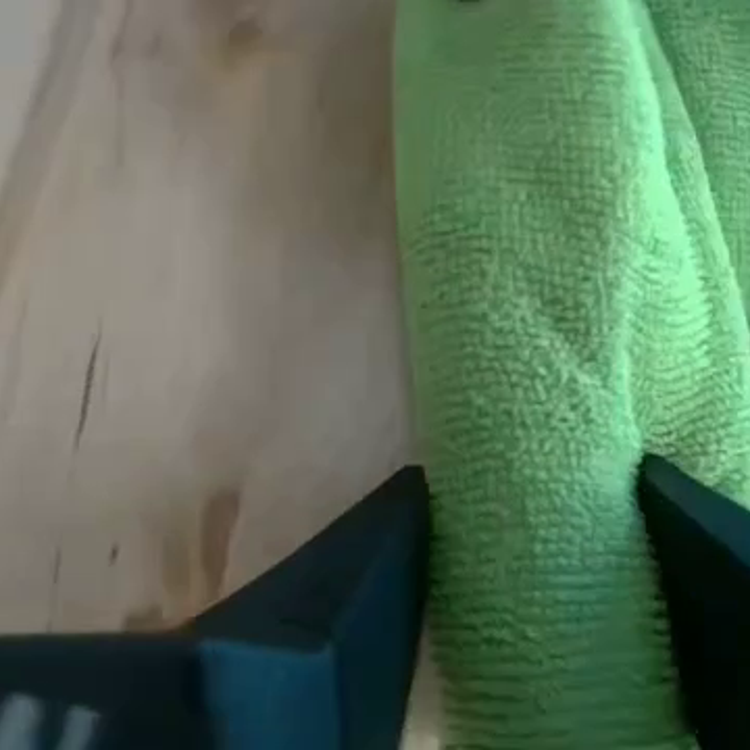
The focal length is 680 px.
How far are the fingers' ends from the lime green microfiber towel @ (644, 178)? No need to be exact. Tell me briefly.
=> The distance separating the lime green microfiber towel @ (644, 178) from the fingertips is 2 inches.
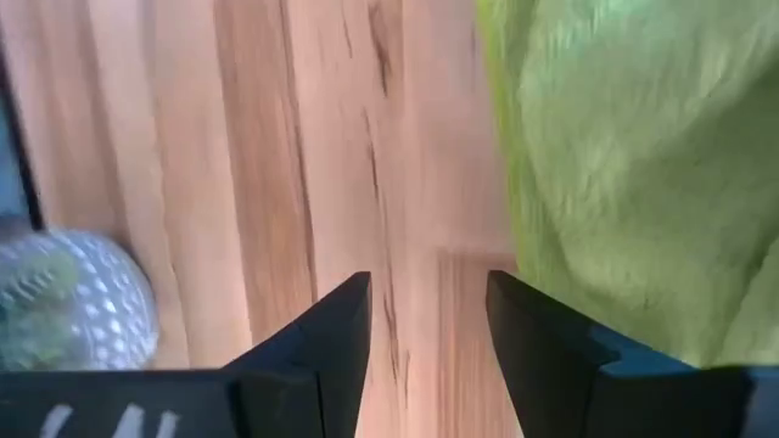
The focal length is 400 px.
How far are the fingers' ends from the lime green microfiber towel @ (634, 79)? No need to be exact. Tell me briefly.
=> The distance separating the lime green microfiber towel @ (634, 79) from the fingertips is 3 inches.
